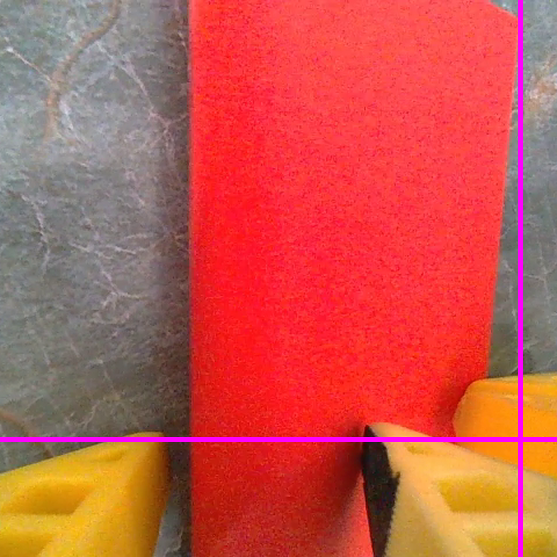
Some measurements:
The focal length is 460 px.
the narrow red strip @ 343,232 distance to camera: 100 millimetres
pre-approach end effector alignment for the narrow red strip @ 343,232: 18 millimetres right, 38 millimetres up
